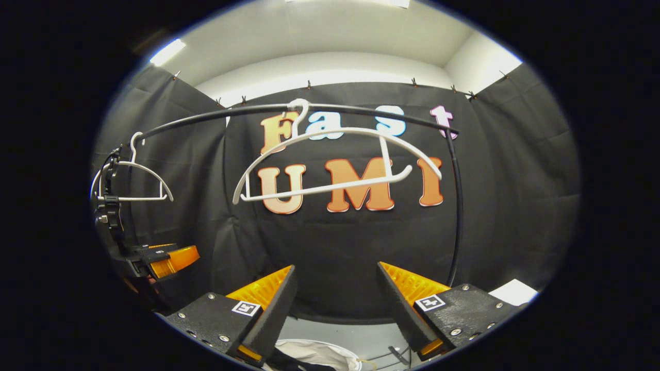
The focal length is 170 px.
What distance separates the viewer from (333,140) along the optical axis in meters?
0.963

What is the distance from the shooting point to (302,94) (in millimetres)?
990

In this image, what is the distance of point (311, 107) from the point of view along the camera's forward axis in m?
0.286

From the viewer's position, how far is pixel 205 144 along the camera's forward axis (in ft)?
2.805

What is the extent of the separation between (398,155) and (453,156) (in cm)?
53.0

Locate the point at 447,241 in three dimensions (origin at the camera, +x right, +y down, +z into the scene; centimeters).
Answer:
(70.0, 35.6, 76.8)

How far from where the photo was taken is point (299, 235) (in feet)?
3.067

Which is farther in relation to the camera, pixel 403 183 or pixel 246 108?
pixel 403 183

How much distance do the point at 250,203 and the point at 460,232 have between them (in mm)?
1117

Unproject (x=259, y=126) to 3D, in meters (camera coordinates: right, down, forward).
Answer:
(-0.496, -0.496, 0.994)

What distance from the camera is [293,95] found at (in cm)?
100.0

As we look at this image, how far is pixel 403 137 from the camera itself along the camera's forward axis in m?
0.874

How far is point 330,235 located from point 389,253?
360 mm

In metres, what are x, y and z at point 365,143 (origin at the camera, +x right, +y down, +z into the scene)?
(0.205, -0.307, 0.924)

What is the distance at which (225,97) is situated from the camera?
1110mm

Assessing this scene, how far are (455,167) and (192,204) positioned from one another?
1335mm

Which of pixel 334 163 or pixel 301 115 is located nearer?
pixel 301 115

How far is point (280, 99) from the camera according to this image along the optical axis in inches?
39.78

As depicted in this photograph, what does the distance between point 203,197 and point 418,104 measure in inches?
62.60

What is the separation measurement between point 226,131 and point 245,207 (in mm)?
623
